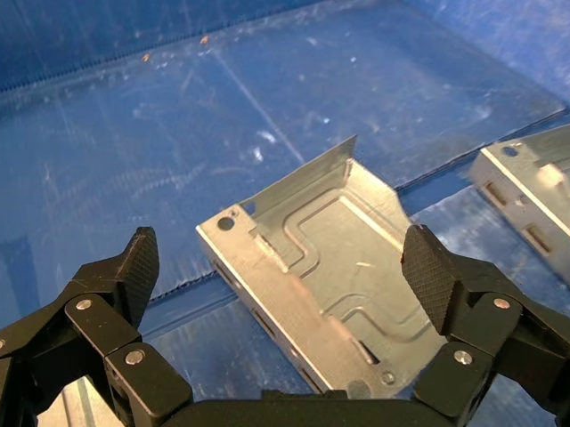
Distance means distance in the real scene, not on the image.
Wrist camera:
As the crow flies, point (65, 221) to point (90, 18) is 160 millimetres.
Measured from the camera, point (254, 63) is 305 millimetres away.
Relative to the camera, point (210, 137) sits at a depth of 254 millimetres.
The camera is separated from point (65, 221) by 209 millimetres.
Point (210, 137) lies at a distance from point (400, 373) of about 179 millimetres.
Point (14, 210) lies at roughly 211 millimetres from the camera.
Measured point to point, point (14, 210) and point (254, 63) are 199 millimetres apart.
